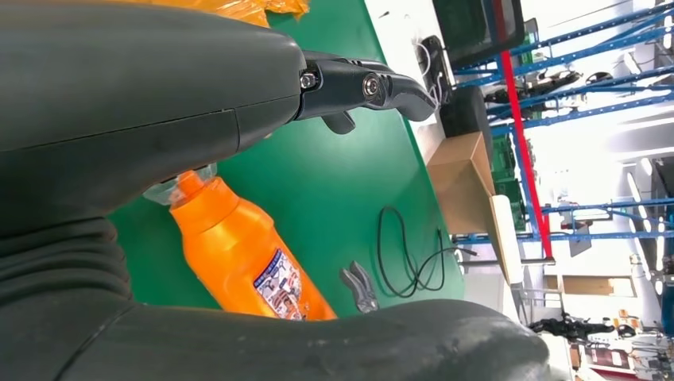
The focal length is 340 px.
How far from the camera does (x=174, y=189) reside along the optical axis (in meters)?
0.27

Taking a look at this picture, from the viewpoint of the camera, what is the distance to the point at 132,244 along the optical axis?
26.5cm

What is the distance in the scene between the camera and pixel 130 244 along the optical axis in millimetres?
264

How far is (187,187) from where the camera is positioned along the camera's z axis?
273mm

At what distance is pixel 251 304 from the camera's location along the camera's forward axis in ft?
0.98

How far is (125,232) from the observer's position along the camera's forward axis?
262 mm

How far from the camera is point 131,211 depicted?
0.27 m
